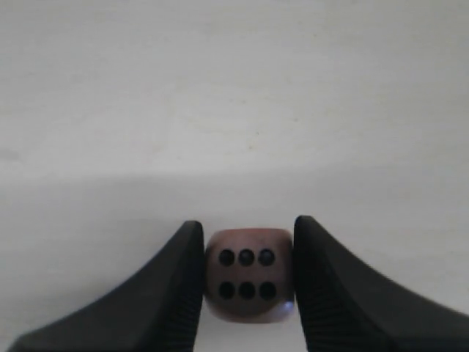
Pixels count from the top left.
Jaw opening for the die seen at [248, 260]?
Around 3 cm
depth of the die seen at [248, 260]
Around 12 cm
